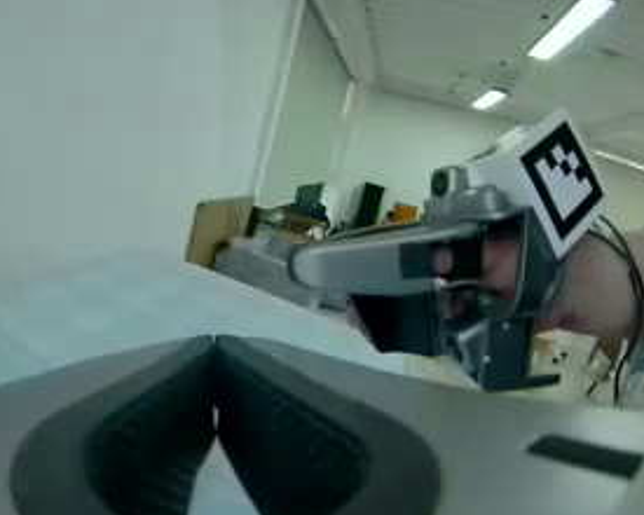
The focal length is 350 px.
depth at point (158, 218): 119.7 centimetres.
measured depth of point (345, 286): 21.0 centimetres.
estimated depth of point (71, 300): 45.6 centimetres.
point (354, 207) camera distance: 523.1 centimetres.
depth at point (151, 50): 82.7 centimetres.
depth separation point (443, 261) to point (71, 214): 57.2 centimetres.
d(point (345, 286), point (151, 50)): 100.4 centimetres.
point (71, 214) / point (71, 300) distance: 46.1 centimetres.
